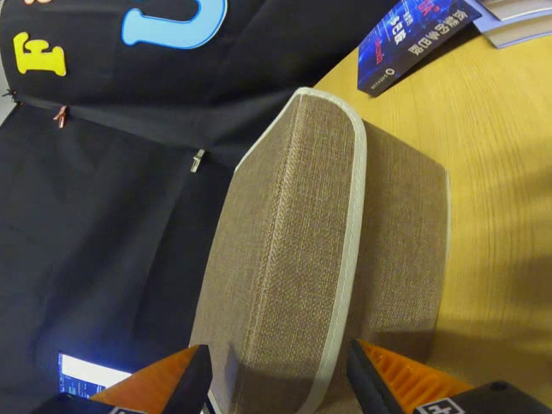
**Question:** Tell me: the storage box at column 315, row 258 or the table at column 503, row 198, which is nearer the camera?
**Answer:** The storage box, it seems.

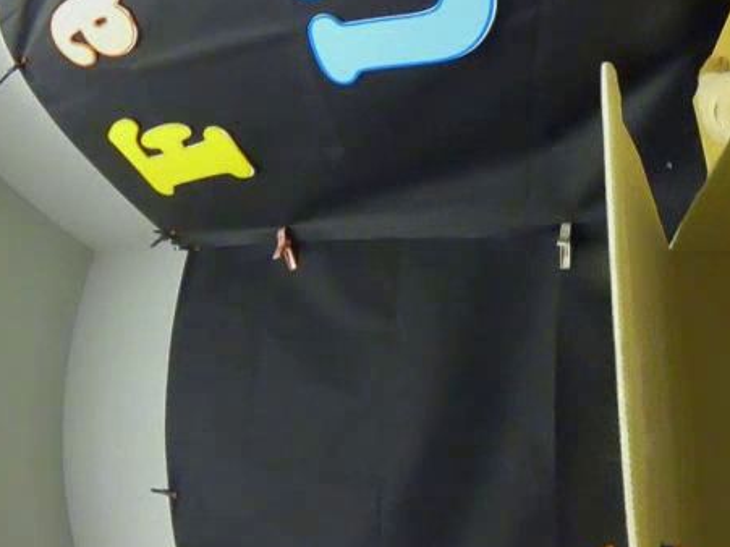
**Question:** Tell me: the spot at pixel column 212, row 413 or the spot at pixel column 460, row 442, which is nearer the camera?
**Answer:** The spot at pixel column 460, row 442, it seems.

